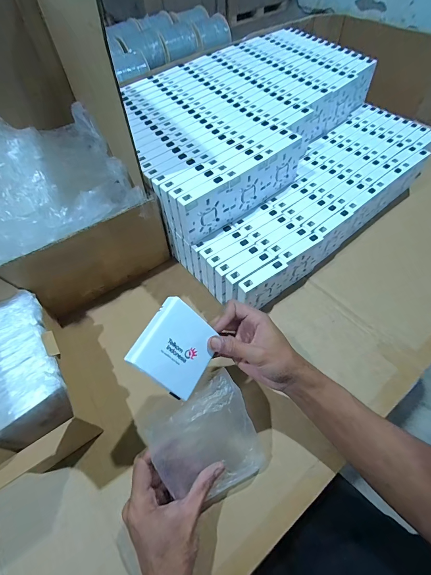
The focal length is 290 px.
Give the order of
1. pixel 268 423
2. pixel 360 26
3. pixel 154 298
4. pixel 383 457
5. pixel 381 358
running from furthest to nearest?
1. pixel 360 26
2. pixel 154 298
3. pixel 381 358
4. pixel 268 423
5. pixel 383 457

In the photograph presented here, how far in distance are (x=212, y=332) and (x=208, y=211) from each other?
0.202 meters

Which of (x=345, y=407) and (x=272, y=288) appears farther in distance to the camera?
(x=272, y=288)

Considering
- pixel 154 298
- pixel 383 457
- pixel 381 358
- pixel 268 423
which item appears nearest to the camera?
pixel 383 457

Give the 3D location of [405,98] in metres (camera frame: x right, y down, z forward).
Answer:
(0.545, -0.543, 0.844)

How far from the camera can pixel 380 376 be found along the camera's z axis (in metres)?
0.435

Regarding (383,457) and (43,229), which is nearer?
(383,457)

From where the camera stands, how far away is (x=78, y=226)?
422 mm

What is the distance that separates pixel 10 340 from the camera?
38.8 cm

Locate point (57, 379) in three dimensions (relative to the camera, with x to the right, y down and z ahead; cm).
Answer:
(-18.7, 10.9, 34.8)

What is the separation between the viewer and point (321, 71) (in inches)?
24.91

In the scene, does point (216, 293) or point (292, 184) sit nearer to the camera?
point (216, 293)

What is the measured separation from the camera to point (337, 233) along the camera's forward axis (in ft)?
1.731

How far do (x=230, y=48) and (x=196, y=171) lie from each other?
46.6cm

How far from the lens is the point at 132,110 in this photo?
0.560m

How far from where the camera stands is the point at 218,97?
0.586 meters

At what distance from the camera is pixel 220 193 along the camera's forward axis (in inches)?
17.82

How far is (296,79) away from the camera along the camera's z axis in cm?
61.6

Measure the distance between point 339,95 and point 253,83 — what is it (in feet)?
0.589

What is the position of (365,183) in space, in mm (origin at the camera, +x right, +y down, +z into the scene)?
(283, -197, 554)

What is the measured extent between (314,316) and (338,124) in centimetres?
46.8

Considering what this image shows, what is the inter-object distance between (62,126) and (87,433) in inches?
22.07

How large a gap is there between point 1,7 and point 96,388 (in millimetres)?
583
